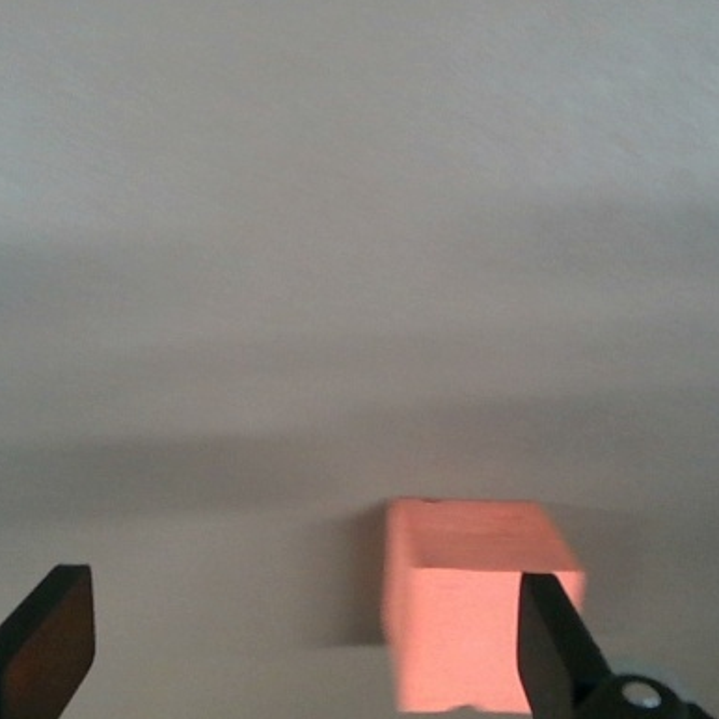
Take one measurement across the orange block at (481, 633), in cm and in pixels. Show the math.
Real span ≈ 7.9 cm
Edges: (479, 711), (485, 502)
Span in pixels = √((485 - 479)² + (711 - 502)²) = 209 px
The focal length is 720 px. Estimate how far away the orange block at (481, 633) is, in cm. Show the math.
Depth = focal length × real span / span in pixels = 720 × 7.9 / 209 = 27.2 cm
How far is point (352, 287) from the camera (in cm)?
28.9
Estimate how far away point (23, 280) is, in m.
0.28
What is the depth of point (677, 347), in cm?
29.9
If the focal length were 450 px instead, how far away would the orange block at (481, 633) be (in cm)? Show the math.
Depth = focal length × real span / span in pixels = 450 × 7.9 / 209 = 17.0 cm
